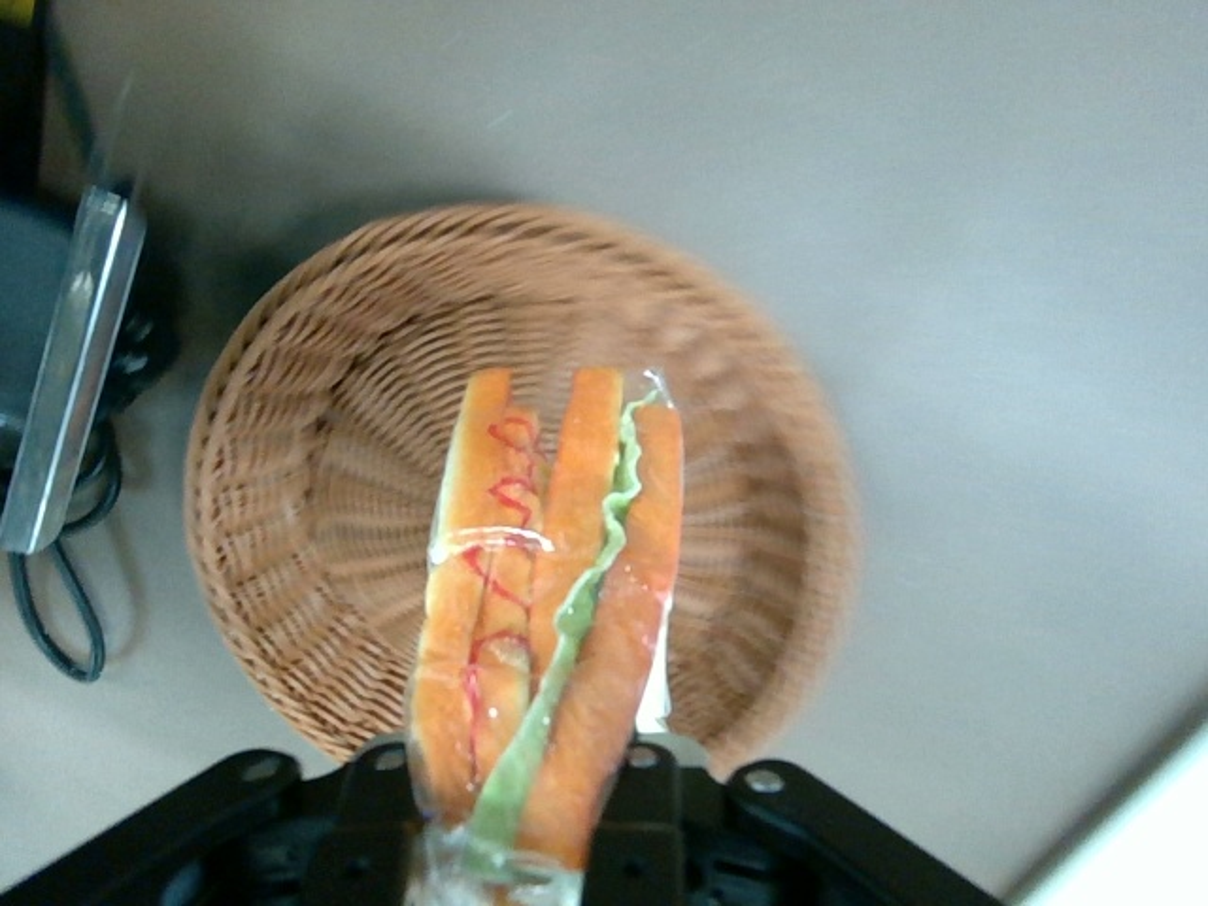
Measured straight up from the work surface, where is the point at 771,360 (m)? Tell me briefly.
It's 0.059 metres up.
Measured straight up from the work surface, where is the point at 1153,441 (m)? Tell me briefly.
Its height is 0.000 metres.
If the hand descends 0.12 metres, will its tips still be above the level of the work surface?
yes
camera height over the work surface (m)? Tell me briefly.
The camera is at 0.342 metres.
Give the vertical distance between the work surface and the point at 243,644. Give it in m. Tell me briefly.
Its height is 0.055 metres.
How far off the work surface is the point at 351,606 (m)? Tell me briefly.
Its height is 0.016 metres.
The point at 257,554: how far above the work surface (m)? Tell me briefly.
It's 0.037 metres up.
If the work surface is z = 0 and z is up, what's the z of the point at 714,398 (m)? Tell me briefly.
It's 0.021 metres up.
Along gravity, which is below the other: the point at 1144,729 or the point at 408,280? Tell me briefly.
The point at 1144,729 is lower.
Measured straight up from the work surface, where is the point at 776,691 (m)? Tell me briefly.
It's 0.057 metres up.
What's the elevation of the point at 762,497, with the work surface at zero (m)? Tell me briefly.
Its height is 0.025 metres.
